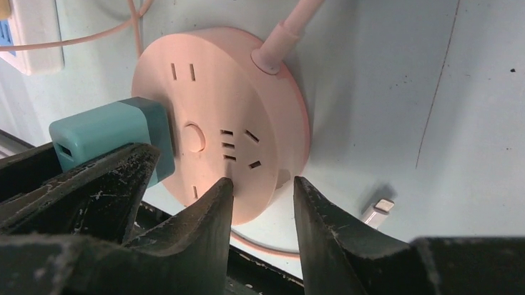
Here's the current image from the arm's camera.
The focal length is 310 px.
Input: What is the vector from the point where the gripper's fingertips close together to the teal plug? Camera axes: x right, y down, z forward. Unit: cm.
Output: [-5.9, -2.9, -1.3]
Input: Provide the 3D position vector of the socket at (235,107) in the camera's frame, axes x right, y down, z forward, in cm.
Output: [-1.2, -1.7, 13.1]
